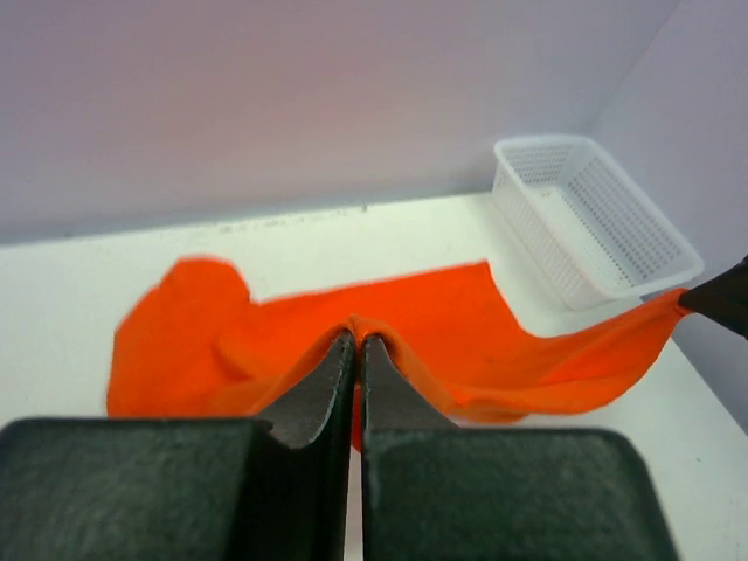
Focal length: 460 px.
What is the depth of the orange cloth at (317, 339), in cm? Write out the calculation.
Real size ≈ 60.8 cm
Edge pixels: (115, 337), (663, 344)
Size in pixels = √((663 − 115)² + (344 − 337)²) = 548 px
Distance from the camera = focal length × real size ÷ size in pixels = 460 × 60.8 ÷ 548 = 51.0 cm
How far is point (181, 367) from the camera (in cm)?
53.1
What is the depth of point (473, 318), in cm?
69.1
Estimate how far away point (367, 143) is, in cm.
69.2
